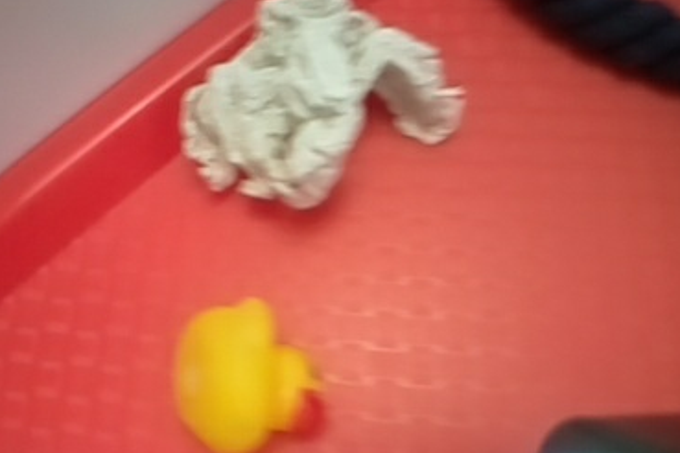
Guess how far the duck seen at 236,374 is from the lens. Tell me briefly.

The depth of the duck seen at 236,374 is 12.2 centimeters.

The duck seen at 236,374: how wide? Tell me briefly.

The duck seen at 236,374 is roughly 2.9 centimeters across.

